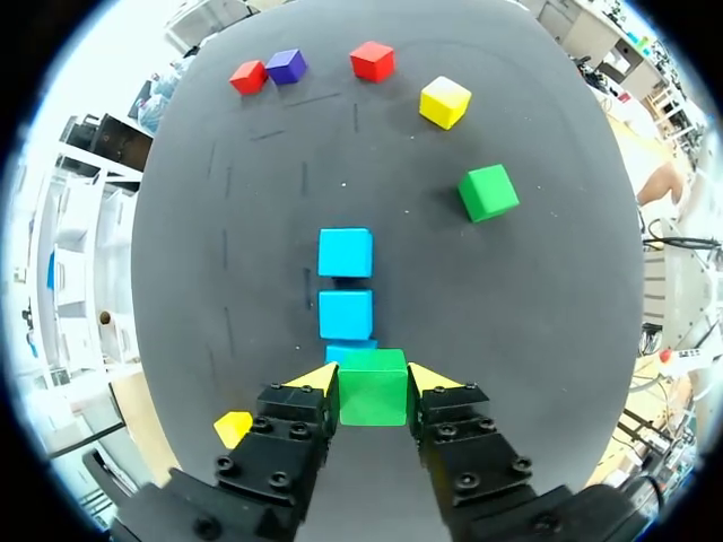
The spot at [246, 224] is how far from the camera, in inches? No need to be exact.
7 inches.
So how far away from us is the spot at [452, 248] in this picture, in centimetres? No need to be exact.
17 centimetres.
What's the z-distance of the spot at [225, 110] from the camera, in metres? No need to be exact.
0.19 metres.
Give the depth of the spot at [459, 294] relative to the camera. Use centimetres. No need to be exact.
16 centimetres.
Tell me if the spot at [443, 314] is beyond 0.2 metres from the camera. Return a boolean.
False
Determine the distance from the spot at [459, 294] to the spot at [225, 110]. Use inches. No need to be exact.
13 inches.
